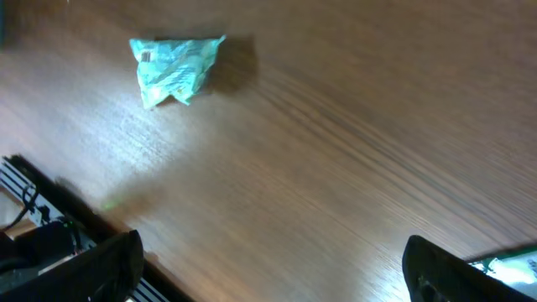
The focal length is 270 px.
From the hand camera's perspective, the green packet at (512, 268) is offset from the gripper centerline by 122 mm down.
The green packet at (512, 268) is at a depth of 238 mm.
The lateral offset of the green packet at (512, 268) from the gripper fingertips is 216 mm right.
